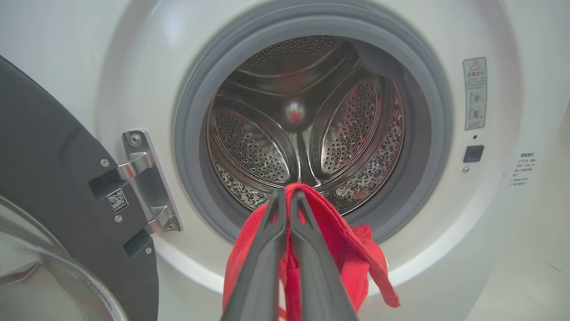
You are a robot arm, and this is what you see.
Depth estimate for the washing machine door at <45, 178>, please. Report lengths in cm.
The z-distance from the camera to the washing machine door at <45, 178> is 14.2 cm.
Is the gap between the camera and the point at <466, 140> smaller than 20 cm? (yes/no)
No.
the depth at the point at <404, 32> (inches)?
The camera sees the point at <404, 32> at a depth of 7.5 in.
